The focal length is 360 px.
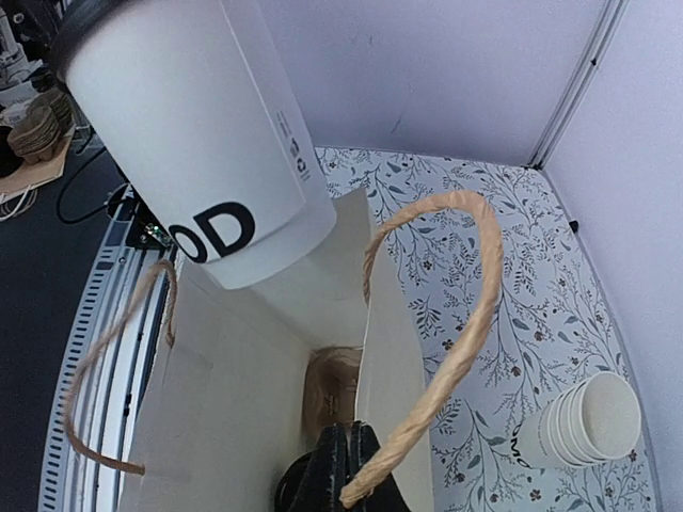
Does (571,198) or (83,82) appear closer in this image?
(83,82)

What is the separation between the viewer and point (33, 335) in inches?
14.99

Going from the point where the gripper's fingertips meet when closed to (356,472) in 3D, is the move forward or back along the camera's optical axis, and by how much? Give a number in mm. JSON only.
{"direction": "back", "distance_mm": 22}

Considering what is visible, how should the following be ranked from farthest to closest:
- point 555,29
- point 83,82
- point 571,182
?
point 571,182
point 555,29
point 83,82

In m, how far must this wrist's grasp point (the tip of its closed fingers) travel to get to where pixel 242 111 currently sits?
0.099

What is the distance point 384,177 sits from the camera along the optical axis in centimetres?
63.6

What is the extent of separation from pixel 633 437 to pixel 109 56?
1.457 ft

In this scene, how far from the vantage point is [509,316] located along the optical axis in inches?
19.30

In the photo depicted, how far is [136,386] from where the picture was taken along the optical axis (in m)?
0.374

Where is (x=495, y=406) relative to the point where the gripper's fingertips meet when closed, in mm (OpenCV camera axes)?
(193, 143, 315)

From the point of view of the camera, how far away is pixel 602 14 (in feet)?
1.524

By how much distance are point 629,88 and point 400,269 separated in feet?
1.769

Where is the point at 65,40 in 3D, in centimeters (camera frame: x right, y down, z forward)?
(-8.7, -6.7, 7.7)

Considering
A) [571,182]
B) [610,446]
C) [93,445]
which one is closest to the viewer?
[610,446]

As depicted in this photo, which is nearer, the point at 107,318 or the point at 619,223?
the point at 107,318

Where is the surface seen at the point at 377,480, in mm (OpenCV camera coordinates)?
(7, 46, 63)

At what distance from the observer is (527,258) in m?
0.562

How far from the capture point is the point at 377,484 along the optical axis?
6.2 centimetres

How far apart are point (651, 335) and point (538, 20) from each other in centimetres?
58.0

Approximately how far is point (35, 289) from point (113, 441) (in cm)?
28.0

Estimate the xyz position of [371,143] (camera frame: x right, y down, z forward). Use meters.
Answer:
(0.061, -0.233, 0.745)

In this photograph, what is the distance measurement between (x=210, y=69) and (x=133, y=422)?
1.363 ft

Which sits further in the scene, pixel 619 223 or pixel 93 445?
pixel 619 223

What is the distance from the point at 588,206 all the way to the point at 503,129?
0.247m

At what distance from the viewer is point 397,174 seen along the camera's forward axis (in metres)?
0.647

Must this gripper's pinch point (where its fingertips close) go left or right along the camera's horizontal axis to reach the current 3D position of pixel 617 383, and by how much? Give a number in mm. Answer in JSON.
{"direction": "right", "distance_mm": 270}

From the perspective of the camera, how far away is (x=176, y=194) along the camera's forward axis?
10.5 centimetres
